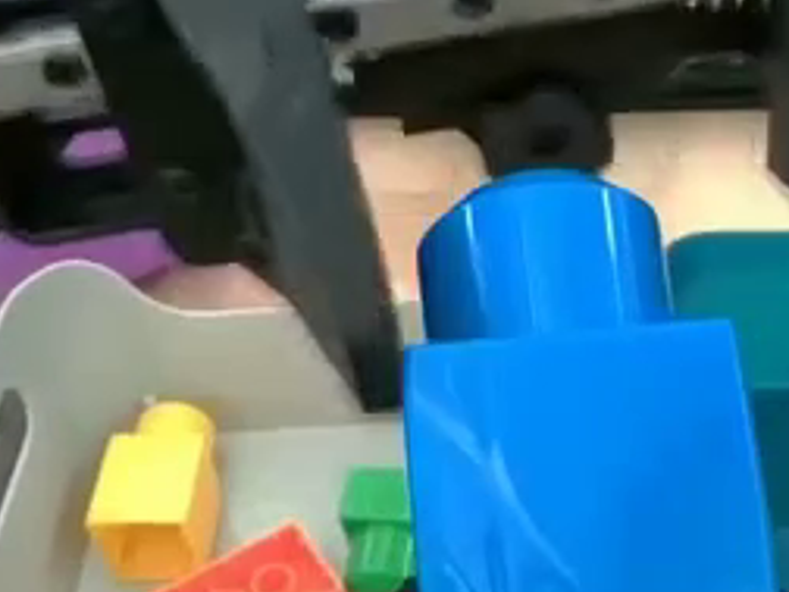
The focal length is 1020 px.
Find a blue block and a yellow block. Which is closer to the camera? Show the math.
Blue block: pixel (587, 487), depth ≈ 8.9 cm
Yellow block: pixel (154, 499), depth ≈ 31.5 cm
Comparison: 8.9 < 31.5
Answer: blue block
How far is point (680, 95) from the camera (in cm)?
51.0
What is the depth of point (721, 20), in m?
0.158
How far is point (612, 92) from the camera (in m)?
0.170
